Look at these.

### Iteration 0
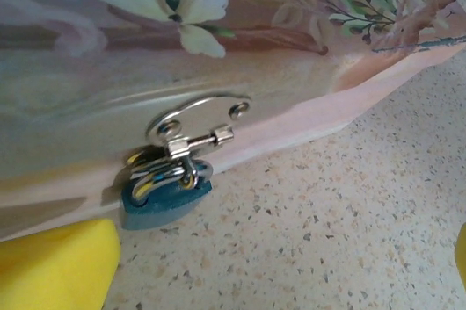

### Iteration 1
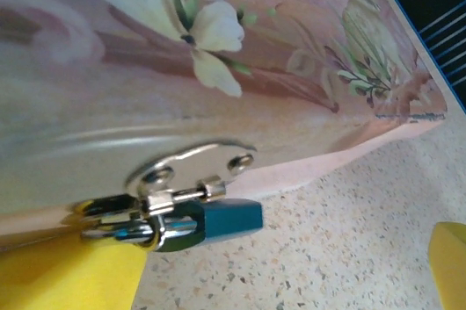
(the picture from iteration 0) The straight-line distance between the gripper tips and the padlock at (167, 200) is 0.03 meters.
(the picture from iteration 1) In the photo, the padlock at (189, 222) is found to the left of the gripper.
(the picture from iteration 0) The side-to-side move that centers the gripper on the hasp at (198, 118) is 0.02 meters left.
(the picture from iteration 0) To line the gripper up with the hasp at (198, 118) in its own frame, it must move 0.04 meters up.
